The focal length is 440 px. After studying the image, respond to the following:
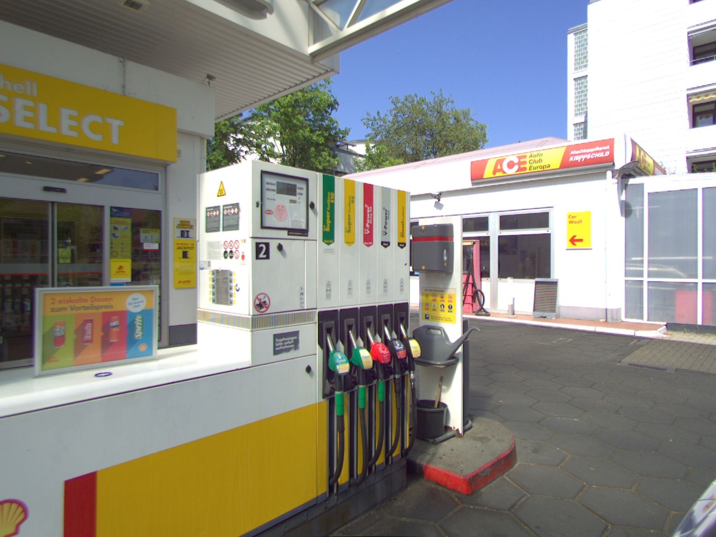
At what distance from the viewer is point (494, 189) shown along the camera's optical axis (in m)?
12.7

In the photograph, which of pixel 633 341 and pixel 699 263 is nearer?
pixel 633 341

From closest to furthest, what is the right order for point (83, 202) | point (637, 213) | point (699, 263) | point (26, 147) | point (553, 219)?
1. point (26, 147)
2. point (83, 202)
3. point (699, 263)
4. point (637, 213)
5. point (553, 219)

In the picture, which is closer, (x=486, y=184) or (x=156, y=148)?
(x=156, y=148)

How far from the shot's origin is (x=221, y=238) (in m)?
2.28

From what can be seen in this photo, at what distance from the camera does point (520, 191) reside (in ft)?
40.0

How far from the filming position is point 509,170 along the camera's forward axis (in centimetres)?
1204

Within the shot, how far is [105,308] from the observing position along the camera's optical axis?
6.23 ft

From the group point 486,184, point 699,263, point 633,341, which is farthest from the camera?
point 486,184

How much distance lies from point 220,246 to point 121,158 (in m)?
5.37

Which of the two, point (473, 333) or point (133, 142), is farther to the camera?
point (473, 333)

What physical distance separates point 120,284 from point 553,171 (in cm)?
1153

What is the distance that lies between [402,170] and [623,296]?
7.46 metres

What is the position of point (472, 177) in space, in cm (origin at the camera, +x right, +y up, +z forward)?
(335, 255, 1287)

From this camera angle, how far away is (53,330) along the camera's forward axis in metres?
6.20

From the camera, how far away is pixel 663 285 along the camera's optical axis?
10.3 meters

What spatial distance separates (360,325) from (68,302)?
31.1ft

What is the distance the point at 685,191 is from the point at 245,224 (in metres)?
11.6

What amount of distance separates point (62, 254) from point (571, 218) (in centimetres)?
1090

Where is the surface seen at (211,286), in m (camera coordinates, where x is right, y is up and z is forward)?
(-0.76, -0.09, 2.35)

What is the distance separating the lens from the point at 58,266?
20.3 ft

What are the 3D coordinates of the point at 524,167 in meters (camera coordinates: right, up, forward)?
(4.46, 2.61, 11.75)

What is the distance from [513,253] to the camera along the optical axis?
1715cm
